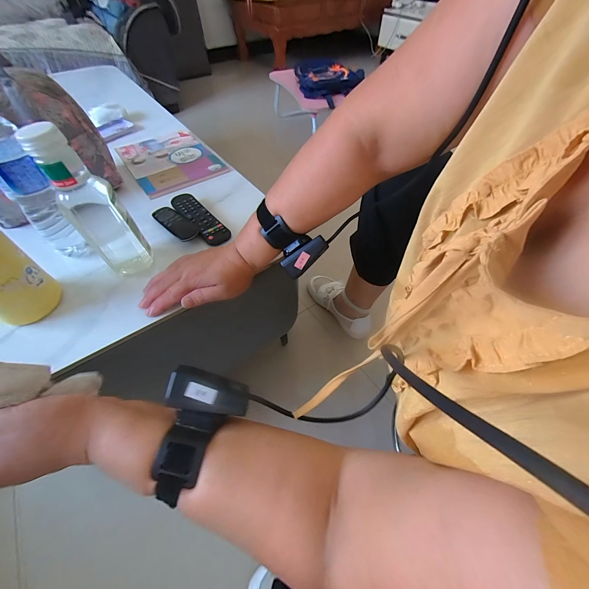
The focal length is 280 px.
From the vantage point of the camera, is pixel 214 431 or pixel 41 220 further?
pixel 41 220

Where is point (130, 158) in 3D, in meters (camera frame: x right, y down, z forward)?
(-0.392, -0.326, 0.665)

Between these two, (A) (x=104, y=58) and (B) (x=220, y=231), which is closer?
(B) (x=220, y=231)

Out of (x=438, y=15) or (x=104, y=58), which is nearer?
(x=438, y=15)

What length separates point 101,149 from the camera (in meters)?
0.54

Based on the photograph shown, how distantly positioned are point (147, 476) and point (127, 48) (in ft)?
8.04

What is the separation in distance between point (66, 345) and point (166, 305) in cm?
13.6

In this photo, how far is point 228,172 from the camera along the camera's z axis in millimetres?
625

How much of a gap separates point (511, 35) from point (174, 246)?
0.47 meters

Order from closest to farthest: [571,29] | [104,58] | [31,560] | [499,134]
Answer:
[571,29] < [499,134] < [31,560] < [104,58]

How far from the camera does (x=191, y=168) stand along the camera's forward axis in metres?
0.64

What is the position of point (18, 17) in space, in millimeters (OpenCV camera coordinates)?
(-1683, -1688, 1691)

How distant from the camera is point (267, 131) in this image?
191.4cm

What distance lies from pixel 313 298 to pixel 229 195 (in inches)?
17.10

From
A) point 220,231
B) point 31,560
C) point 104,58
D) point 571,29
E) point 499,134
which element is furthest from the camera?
point 104,58

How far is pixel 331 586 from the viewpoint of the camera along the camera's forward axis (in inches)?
7.06

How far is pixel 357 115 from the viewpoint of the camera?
272 millimetres

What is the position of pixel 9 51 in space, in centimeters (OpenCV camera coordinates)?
(-141.0, -120.1, 137.3)

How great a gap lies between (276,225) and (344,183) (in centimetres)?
9.9

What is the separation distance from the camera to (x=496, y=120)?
0.602ft

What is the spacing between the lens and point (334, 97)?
1329 millimetres

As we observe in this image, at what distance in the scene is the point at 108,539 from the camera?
2.403 feet

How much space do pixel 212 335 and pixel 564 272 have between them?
58.3cm
